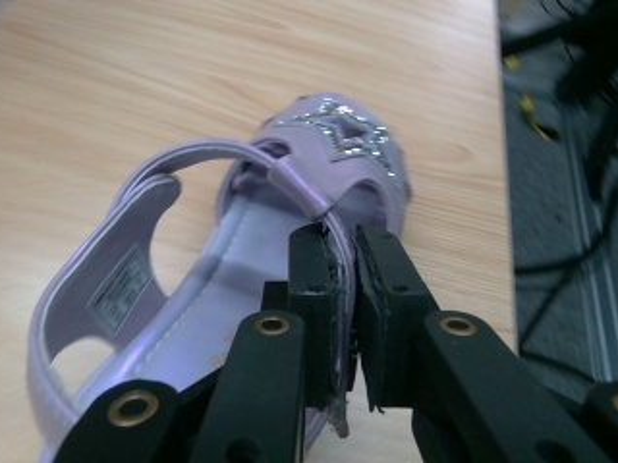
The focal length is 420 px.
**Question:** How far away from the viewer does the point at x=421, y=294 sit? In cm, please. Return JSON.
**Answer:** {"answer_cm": 7.5}

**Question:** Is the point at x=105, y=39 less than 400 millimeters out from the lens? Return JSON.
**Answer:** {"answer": true}

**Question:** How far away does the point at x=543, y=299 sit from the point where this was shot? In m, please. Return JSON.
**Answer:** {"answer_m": 0.919}

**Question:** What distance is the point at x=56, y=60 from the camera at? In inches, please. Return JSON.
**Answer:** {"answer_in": 8.1}

